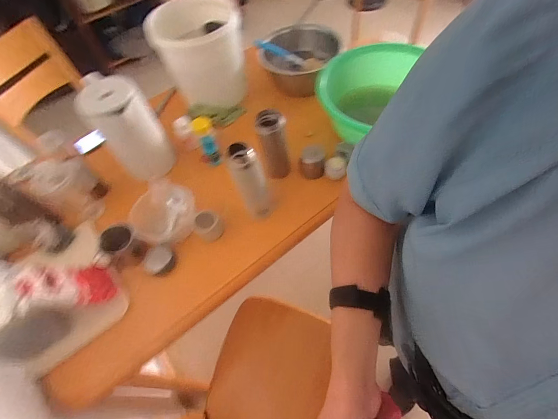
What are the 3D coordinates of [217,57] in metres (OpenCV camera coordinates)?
(-0.173, -0.427, 0.866)

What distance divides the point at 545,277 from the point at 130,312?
0.724 metres

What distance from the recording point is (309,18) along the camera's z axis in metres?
2.503

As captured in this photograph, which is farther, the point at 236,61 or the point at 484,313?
the point at 236,61

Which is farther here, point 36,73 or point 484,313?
point 36,73

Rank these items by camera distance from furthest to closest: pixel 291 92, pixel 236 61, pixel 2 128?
1. pixel 2 128
2. pixel 291 92
3. pixel 236 61

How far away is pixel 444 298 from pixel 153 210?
0.674m

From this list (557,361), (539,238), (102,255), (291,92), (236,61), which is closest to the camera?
(539,238)

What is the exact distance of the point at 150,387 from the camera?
1.122 m

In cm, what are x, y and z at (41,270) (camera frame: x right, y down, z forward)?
(-47.2, 12.2, 62.0)

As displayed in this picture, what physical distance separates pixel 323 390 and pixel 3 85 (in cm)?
174.6

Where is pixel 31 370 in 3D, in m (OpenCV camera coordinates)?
(-0.517, 0.338, 0.644)

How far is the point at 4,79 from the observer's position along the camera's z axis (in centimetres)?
132.2

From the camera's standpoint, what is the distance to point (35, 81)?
1.407 metres

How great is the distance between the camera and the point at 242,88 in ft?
3.171

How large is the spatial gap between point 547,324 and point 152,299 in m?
0.703

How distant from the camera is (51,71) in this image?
140.9 cm

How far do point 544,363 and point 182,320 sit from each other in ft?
2.118

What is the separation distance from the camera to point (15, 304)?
0.560 metres

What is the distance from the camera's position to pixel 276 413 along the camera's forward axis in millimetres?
923

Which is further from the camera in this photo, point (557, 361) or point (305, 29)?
point (305, 29)

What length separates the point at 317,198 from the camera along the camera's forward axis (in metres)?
0.797

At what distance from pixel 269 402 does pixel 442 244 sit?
0.927m
